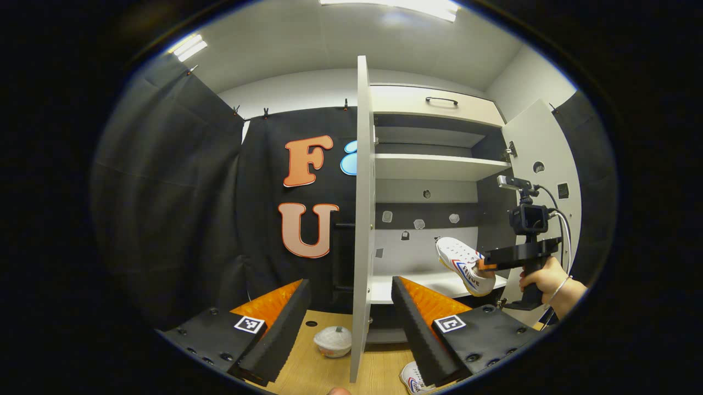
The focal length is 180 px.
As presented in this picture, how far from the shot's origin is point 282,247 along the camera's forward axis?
873mm

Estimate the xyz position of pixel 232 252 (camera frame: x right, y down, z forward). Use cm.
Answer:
(-61.8, 31.1, 72.3)

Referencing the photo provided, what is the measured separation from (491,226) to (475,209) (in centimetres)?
12.7

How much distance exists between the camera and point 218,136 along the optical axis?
0.703m

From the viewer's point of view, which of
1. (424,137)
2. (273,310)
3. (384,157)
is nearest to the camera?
(273,310)

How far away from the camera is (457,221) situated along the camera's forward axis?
24.35 inches

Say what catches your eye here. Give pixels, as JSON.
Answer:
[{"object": "floor", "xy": [318, 373]}]

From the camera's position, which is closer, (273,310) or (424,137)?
(273,310)

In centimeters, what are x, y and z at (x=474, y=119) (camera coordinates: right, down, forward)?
(41.1, -30.4, 41.5)

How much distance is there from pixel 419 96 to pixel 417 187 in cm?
39.2

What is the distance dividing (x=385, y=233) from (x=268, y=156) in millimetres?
798

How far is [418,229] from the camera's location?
636 mm

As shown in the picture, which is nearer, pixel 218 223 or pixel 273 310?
pixel 273 310

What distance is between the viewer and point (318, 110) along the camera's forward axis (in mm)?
935

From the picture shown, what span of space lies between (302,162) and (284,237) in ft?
1.526

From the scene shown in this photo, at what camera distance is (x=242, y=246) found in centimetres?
79.7

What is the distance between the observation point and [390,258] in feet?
2.089

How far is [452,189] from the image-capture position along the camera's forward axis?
2.080ft
